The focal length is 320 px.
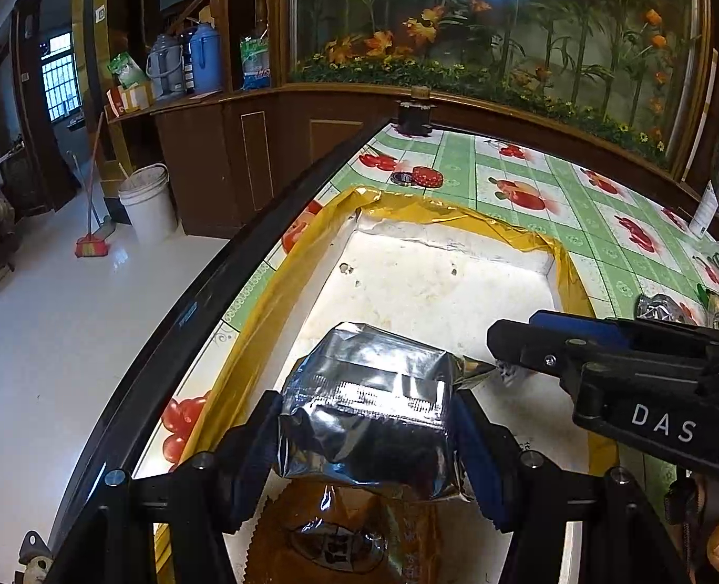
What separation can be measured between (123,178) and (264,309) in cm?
205.3

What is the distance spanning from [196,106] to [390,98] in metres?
0.799

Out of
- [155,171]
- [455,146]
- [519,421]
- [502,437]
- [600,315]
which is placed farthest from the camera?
[155,171]

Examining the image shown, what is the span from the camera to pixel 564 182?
43.4 centimetres

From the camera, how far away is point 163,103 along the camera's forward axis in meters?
1.120

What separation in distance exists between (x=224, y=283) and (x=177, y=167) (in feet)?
4.862

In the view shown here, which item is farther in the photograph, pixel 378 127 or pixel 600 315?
pixel 378 127

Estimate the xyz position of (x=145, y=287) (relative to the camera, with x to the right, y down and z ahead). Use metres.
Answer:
(-1.018, -0.035, 1.305)

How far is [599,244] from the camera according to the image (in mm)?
304

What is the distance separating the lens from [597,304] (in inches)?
9.10

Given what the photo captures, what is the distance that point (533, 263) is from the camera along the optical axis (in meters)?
0.245

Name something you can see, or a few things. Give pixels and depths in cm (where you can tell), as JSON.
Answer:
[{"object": "orange snack packet", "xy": [351, 540]}, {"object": "silver foil snack packet", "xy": [367, 414], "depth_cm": 10.1}]

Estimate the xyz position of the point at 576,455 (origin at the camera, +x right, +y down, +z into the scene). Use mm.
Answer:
(124, 92, 137)

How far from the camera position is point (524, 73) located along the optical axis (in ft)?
3.041

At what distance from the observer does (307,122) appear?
121.1 cm

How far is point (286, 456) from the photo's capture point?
102mm

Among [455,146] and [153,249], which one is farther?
[153,249]

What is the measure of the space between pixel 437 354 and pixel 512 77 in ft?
4.350
